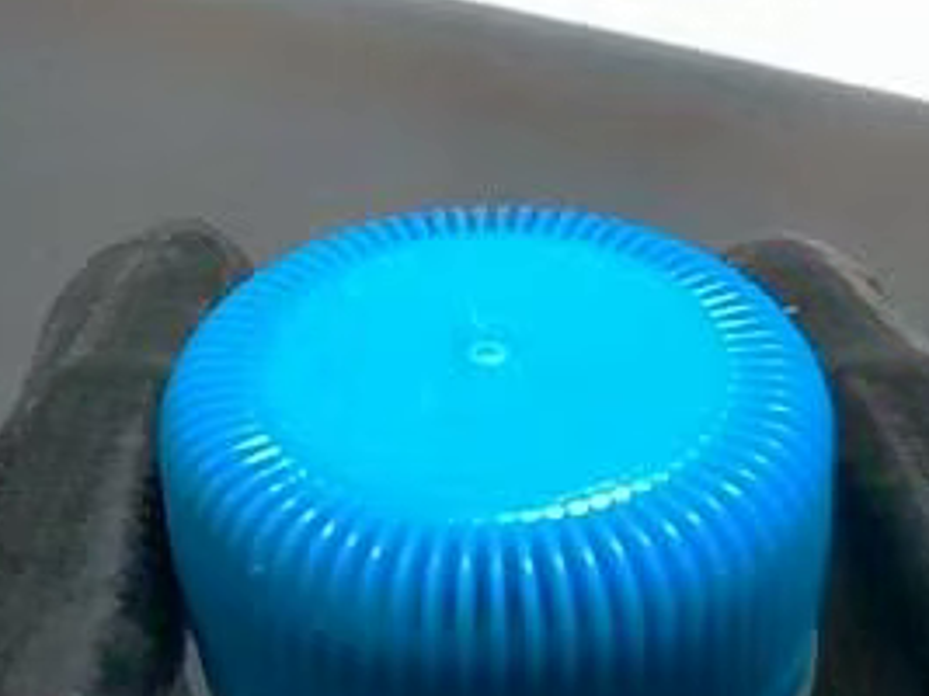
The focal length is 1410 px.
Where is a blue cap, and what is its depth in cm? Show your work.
Location: (499, 450)
Endpoints: (172, 532), (826, 532)
Apparent size = 826 - 172 = 654 px
Real size: about 3.0 cm
Depth = focal length * real size / apparent size = 1410 * 3.0 / 654 = 6.5 cm
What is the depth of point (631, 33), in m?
0.211
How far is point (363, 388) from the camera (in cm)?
6.8
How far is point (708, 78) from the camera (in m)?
0.211
